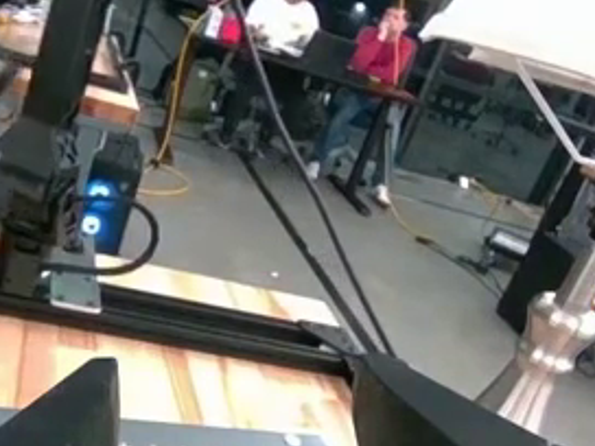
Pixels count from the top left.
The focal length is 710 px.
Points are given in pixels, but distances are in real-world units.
Tell me the distance between the spot at (x=401, y=154) and the spot at (x=7, y=359). No need to be exact.
5.2 m
Estimate the distance that separates the spot at (x=482, y=355) and the spot at (x=464, y=86). No need to be exact.
2.8 m
i need the depth for the spot at (x=7, y=359)
No need to be exact.
0.6 m
